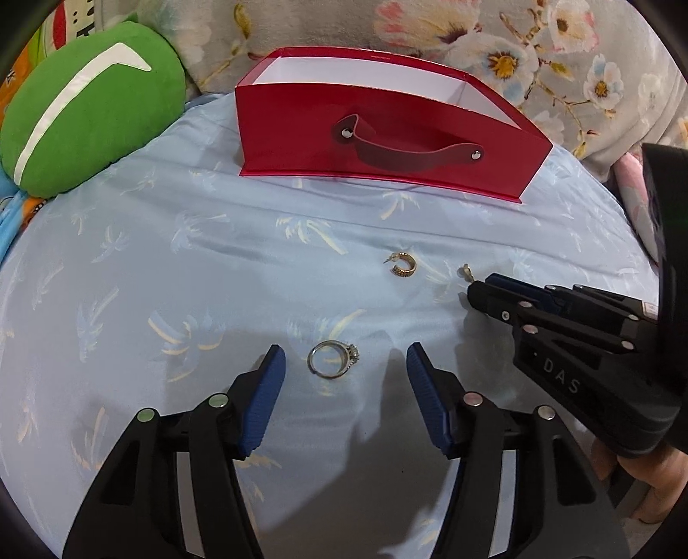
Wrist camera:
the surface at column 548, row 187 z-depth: 0.332 m
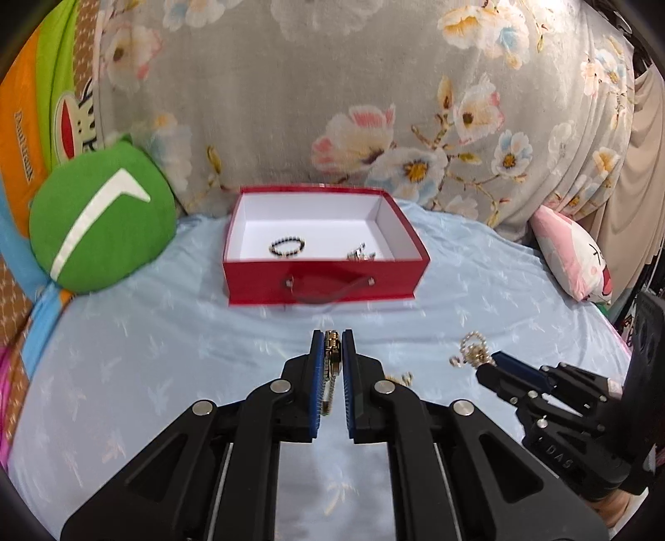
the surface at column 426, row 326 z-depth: 0.400 m
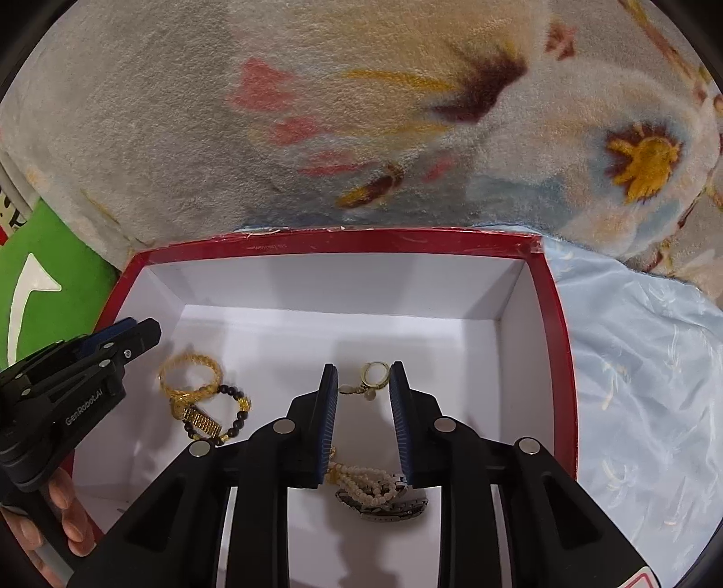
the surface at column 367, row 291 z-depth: 0.192 m
